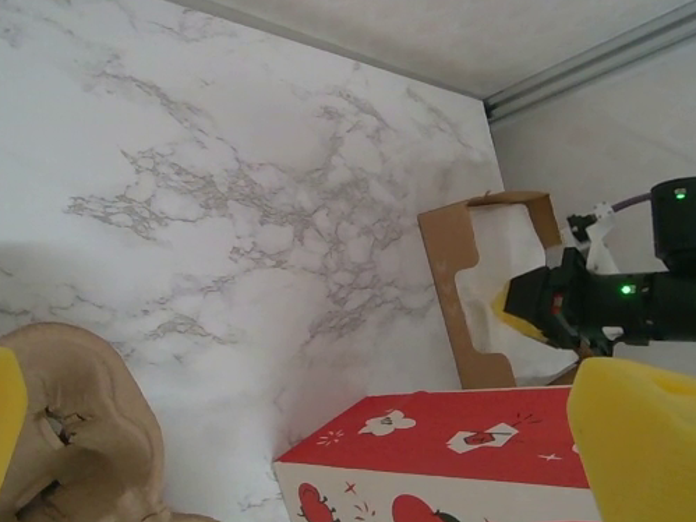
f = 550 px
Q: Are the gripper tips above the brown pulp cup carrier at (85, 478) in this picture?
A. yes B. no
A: A
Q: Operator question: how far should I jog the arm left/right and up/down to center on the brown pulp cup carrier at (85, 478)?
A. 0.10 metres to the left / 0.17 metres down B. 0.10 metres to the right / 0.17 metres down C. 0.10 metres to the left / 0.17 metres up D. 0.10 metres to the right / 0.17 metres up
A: A
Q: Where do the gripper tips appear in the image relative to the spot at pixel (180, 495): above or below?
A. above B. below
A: A
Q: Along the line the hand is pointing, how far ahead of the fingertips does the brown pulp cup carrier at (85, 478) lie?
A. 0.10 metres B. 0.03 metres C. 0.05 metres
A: A
